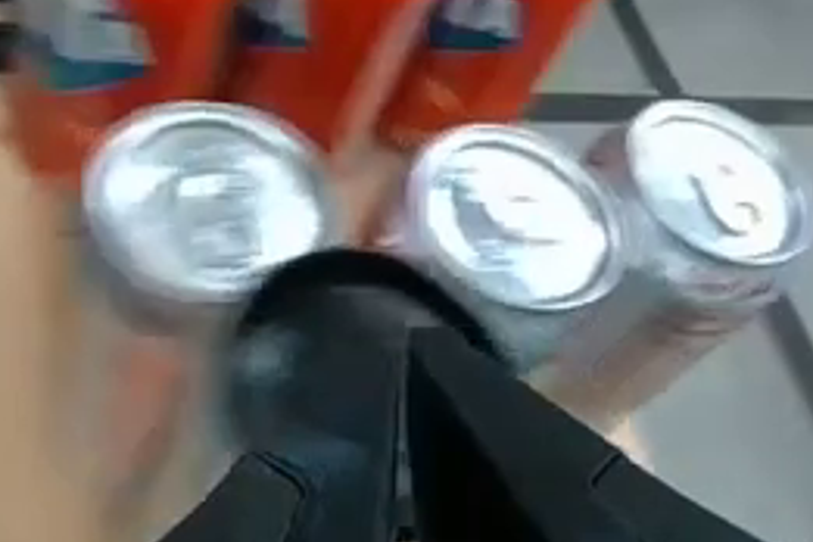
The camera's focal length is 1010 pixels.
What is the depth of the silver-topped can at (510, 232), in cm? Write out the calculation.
Real span: about 5.6 cm
Edges: (420, 151), (594, 308)
Apparent span = sqrt((594 - 420)^2 + (308 - 151)^2) = 234 px
Depth = focal length * real span / apparent span = 1010 * 5.6 / 234 = 24.2 cm
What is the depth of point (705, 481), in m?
1.540
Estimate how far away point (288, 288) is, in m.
0.178
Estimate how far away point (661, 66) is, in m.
2.074
